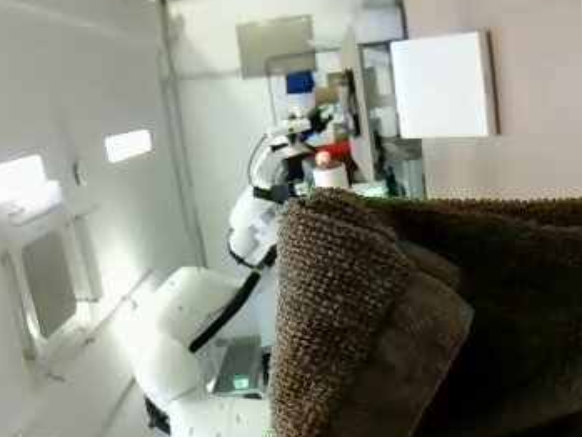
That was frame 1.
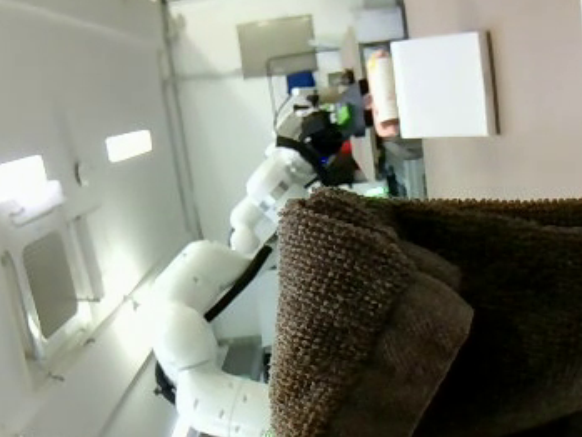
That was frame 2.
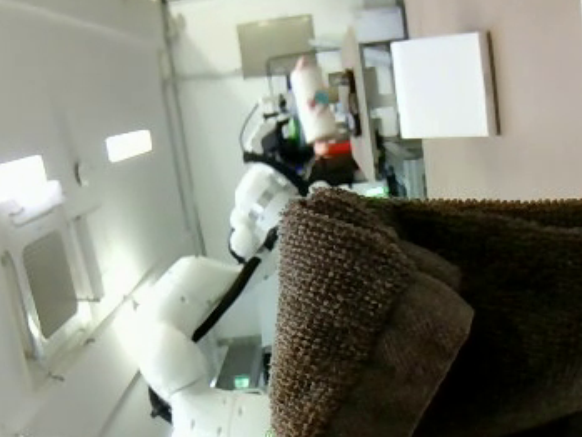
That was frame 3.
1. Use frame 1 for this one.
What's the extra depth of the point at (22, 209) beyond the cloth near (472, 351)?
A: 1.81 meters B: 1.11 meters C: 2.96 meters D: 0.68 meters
C: 2.96 meters
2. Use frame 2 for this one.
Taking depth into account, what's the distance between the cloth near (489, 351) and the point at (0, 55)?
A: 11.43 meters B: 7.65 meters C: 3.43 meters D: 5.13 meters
C: 3.43 meters
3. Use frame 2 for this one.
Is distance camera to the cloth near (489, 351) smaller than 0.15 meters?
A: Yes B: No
A: Yes
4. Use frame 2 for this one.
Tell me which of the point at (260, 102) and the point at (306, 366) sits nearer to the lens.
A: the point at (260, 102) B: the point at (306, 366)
B: the point at (306, 366)
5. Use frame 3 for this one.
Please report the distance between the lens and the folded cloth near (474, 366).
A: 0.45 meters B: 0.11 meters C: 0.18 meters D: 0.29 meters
B: 0.11 meters
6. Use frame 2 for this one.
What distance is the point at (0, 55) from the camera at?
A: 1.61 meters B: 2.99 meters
B: 2.99 meters
